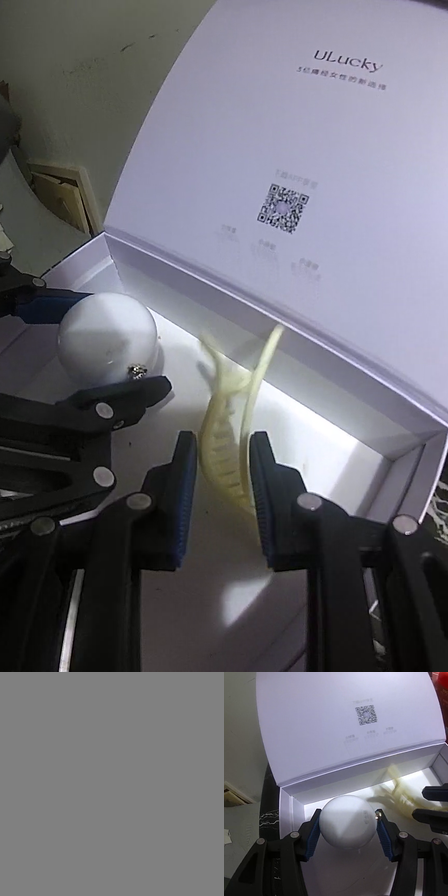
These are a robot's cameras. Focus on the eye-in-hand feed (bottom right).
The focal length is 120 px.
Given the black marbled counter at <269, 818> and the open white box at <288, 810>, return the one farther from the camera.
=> the black marbled counter
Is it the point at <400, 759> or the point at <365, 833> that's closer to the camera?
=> the point at <365, 833>
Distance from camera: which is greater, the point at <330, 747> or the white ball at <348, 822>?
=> the point at <330, 747>
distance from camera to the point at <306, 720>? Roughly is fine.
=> 0.10 meters
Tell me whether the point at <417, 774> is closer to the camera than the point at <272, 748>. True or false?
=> false
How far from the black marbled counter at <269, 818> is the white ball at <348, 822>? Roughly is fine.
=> 0.16 meters
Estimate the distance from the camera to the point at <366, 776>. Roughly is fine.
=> 0.14 meters
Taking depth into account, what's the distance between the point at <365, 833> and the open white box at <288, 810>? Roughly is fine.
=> 0.09 meters
